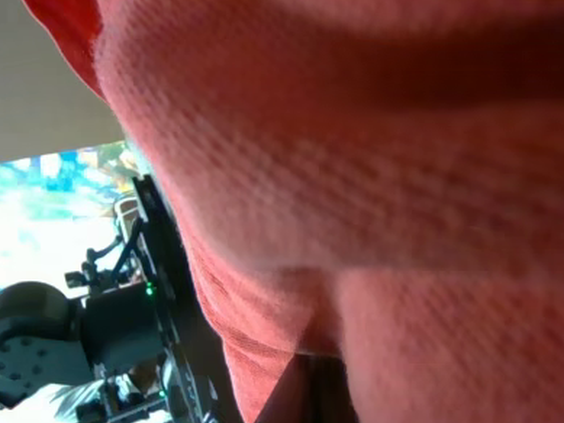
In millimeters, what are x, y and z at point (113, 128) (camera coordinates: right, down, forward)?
(-311, -155, 896)

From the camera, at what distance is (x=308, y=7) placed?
61 mm

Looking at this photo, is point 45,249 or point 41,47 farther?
point 45,249

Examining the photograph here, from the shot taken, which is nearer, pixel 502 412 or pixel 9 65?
pixel 502 412

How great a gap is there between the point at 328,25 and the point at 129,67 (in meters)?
0.031

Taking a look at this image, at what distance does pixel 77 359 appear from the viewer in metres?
0.363

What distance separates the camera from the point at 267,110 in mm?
62

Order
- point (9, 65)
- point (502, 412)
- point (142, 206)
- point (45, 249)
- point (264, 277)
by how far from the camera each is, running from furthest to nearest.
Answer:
1. point (45, 249)
2. point (9, 65)
3. point (142, 206)
4. point (264, 277)
5. point (502, 412)

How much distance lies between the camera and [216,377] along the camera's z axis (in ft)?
1.051

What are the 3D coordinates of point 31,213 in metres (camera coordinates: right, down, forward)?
(-1.367, 0.011, 2.663)

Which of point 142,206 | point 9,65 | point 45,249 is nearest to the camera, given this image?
point 142,206

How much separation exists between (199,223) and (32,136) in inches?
35.54

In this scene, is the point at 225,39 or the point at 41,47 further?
the point at 41,47

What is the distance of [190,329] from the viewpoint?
35.4cm

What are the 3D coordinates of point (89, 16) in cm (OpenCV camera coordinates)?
(-8.8, -9.0, 22.1)

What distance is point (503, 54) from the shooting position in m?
0.050

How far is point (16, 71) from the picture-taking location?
0.802m

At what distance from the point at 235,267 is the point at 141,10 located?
0.138 feet

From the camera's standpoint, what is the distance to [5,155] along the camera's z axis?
2.804 feet

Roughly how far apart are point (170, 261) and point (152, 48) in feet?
1.195

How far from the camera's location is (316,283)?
7.3cm

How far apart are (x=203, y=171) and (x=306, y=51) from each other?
22mm

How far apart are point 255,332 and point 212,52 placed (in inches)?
2.38
